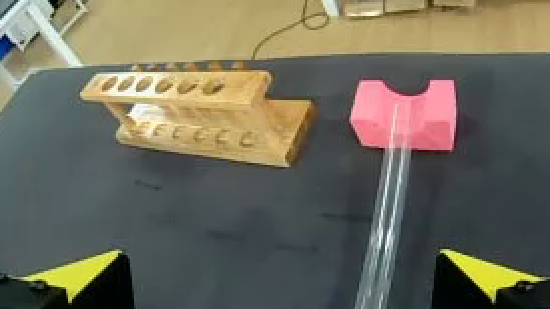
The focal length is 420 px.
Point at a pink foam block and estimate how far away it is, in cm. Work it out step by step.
Position in the image: (431, 112)
Edge pixels: (349, 115), (455, 115)
Apparent size = 455 - 349 = 106 px
Actual size: about 8.3 cm
Depth = focal length * actual size / apparent size = 420 * 8.3 / 106 = 32.9 cm
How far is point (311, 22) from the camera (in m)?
1.883
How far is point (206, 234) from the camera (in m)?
0.352
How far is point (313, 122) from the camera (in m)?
0.397
